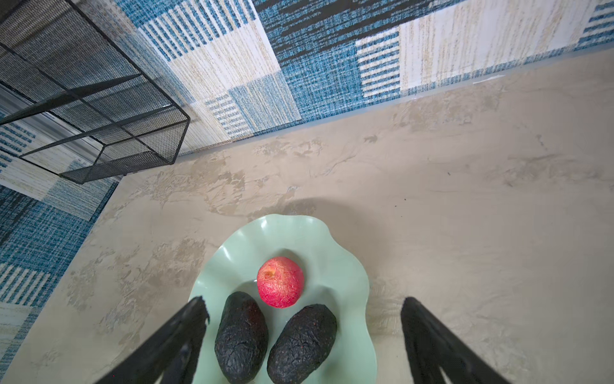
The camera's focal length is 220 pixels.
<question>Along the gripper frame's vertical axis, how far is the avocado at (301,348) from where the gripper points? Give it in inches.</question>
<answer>The gripper should go 5.7 in down.</answer>
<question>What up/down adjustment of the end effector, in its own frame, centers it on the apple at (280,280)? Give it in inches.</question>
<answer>It's 4.8 in down.</answer>
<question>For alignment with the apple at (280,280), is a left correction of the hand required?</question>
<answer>Yes.</answer>
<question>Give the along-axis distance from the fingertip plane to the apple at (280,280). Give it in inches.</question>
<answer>4.9 in ahead.</answer>
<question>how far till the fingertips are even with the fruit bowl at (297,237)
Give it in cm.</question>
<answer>I'd say 17.2 cm.</answer>
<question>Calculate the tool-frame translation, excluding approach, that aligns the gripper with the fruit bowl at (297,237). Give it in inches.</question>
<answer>It's 0.2 in left and 3.9 in down.</answer>
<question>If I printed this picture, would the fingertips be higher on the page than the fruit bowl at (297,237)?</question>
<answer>No.</answer>
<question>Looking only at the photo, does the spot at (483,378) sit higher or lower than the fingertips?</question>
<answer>The spot at (483,378) is lower in the photo.</answer>
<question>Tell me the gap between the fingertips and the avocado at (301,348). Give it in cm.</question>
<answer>15.9 cm away.</answer>
